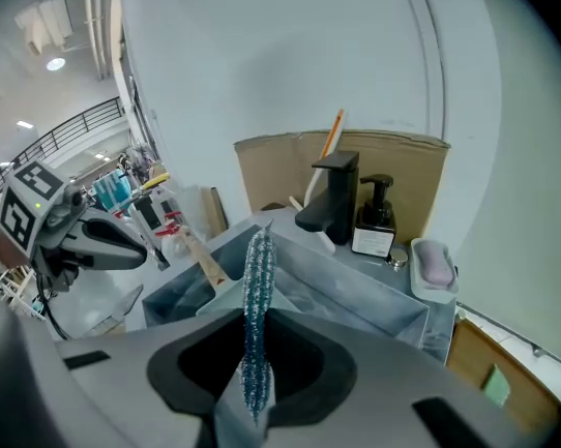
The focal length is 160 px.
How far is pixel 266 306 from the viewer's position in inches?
3.80

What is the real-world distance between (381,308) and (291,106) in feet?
1.59

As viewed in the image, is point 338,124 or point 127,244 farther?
point 338,124

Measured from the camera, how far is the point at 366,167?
0.28 meters

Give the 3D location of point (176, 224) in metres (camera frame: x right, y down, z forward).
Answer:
(-0.578, -0.006, 0.755)

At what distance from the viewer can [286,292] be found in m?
0.38

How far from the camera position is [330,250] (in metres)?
0.28

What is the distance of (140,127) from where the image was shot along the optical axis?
2996mm

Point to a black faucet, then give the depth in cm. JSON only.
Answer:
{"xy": [330, 198], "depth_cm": 24.0}

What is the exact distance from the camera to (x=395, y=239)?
0.30 m

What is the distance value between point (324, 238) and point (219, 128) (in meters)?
0.61

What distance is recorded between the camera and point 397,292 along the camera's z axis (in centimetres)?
20.9

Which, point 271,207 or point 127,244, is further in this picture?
point 271,207

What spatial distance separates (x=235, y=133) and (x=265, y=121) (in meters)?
0.17

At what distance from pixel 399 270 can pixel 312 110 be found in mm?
374

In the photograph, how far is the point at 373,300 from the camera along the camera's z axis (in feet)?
0.83

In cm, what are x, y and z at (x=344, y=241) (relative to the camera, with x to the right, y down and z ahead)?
(12.8, 3.4, 30.5)

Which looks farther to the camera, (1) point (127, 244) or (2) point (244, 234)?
(2) point (244, 234)

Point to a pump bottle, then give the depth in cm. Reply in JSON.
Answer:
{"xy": [376, 226], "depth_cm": 24.2}
